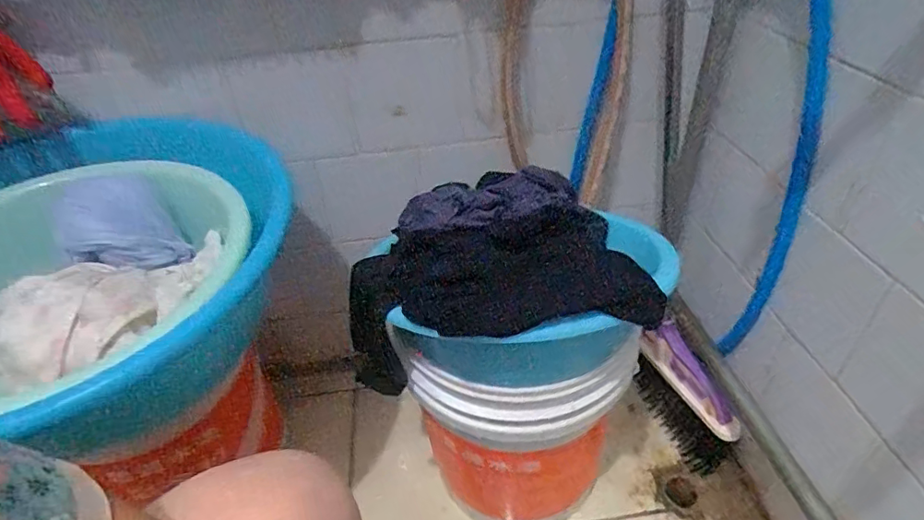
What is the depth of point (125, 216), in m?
0.565
